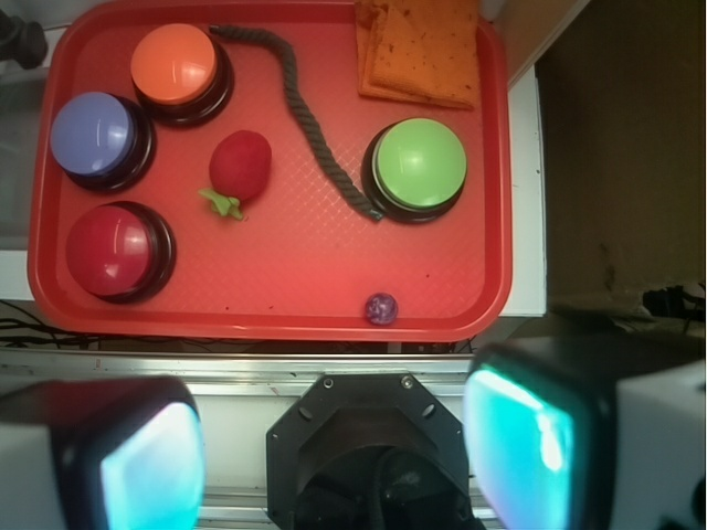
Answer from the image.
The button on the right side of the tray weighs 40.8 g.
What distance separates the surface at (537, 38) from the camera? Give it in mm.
254
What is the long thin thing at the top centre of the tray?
It is a piece of dark rope.
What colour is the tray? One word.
Red
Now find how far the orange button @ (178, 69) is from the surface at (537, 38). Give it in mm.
276
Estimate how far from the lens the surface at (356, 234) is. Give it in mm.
302
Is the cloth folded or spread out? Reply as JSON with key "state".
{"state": "folded"}
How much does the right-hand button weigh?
40.8 g
